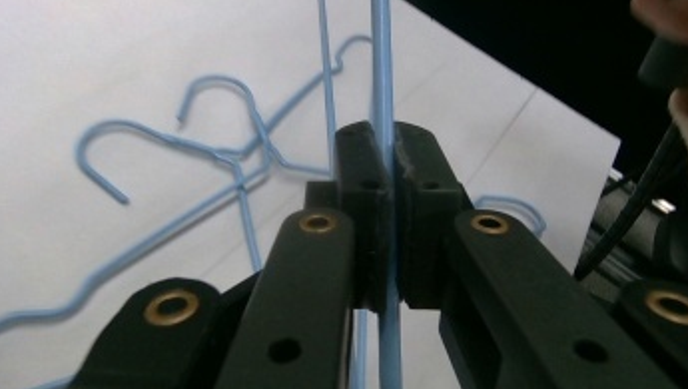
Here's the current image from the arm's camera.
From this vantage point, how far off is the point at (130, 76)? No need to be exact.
Looks like 32 centimeters.
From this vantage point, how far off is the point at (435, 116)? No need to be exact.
Looks like 40 centimeters.
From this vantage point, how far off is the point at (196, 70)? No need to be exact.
Looks like 35 centimeters.
